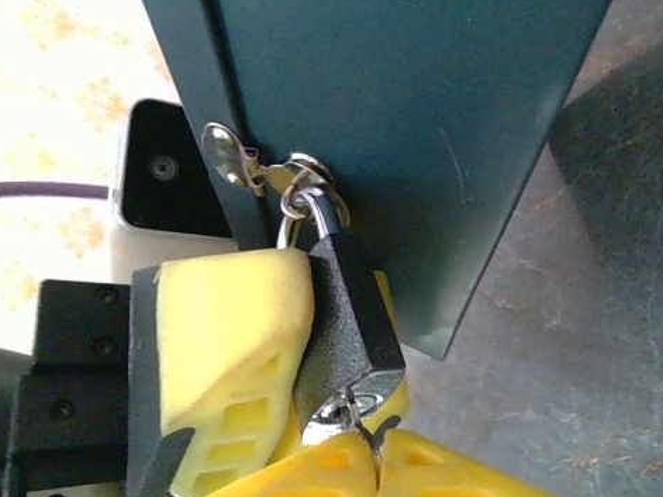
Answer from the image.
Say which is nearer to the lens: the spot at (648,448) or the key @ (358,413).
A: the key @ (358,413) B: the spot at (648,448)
A

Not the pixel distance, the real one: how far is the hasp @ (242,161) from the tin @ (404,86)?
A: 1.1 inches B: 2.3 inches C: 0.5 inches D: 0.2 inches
B

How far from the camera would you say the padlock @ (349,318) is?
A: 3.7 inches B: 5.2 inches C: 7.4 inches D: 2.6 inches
A

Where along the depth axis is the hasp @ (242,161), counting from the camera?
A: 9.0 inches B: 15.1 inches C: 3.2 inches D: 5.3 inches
D

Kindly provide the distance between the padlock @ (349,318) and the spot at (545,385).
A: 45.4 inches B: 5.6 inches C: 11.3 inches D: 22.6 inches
B

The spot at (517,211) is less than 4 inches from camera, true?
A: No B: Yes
A

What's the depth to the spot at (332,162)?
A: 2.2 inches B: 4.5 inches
B

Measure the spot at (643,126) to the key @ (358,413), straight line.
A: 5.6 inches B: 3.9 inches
A

